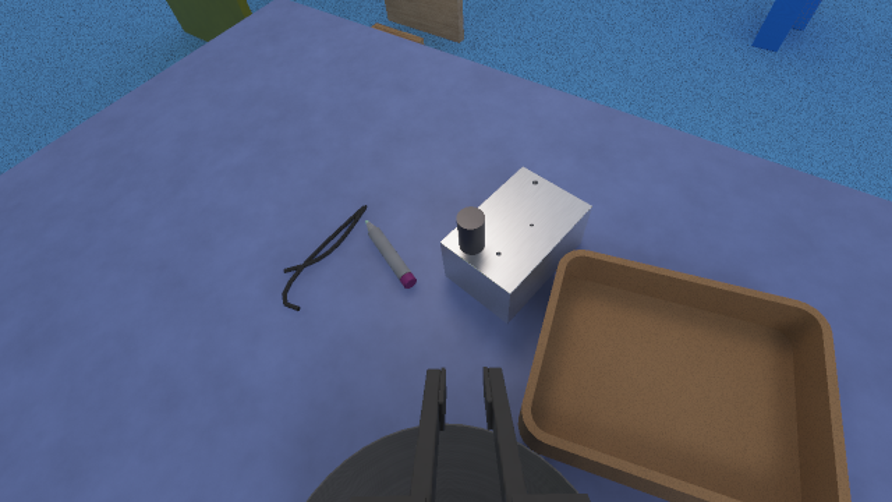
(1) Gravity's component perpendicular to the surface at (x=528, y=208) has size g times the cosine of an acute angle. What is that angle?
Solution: around 0 deg
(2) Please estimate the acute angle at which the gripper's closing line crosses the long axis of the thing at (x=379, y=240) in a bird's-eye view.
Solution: around 57 deg
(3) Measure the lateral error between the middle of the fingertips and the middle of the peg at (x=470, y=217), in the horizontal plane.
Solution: around 238mm
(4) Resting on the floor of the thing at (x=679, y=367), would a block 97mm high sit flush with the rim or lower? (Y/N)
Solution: N
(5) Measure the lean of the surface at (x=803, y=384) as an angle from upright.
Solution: around 0 deg
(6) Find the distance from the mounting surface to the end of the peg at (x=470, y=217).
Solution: around 48mm
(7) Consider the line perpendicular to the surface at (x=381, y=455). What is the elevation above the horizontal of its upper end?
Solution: around 20 deg
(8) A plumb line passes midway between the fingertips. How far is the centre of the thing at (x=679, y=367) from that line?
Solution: around 219mm
